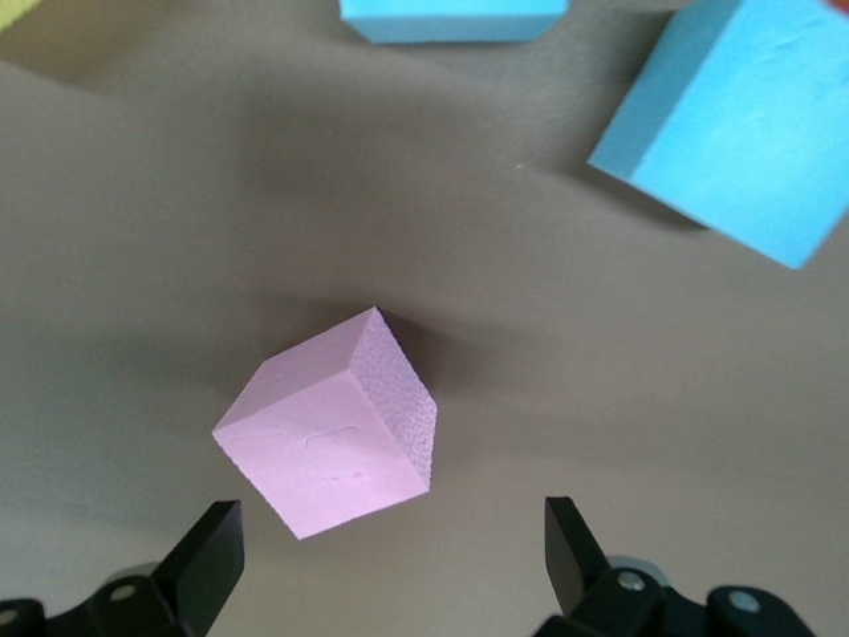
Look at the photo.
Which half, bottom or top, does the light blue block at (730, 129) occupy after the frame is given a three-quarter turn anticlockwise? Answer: bottom
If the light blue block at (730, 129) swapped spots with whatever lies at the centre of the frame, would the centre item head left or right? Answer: right
